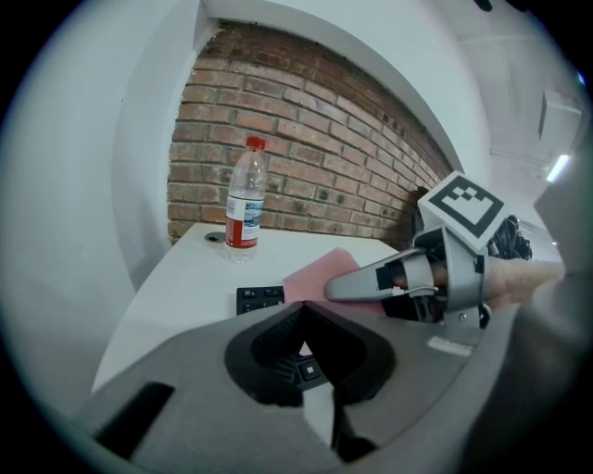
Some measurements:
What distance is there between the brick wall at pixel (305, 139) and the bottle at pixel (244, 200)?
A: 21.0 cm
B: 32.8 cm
B
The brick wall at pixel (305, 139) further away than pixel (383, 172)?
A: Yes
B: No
B
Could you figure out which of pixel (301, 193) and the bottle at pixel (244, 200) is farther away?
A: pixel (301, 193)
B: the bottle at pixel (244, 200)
A
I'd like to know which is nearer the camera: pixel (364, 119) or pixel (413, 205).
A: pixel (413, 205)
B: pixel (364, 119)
B
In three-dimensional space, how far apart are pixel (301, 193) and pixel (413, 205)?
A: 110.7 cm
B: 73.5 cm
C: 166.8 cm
B
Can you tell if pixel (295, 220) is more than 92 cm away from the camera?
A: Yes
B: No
B
